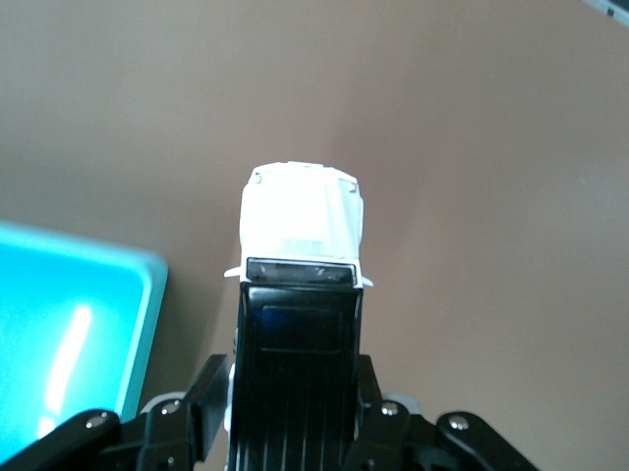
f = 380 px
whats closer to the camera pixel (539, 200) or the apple No apple in this image
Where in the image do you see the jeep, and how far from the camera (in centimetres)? (302, 224), 13.9cm
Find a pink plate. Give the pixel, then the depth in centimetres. No pink plate visible
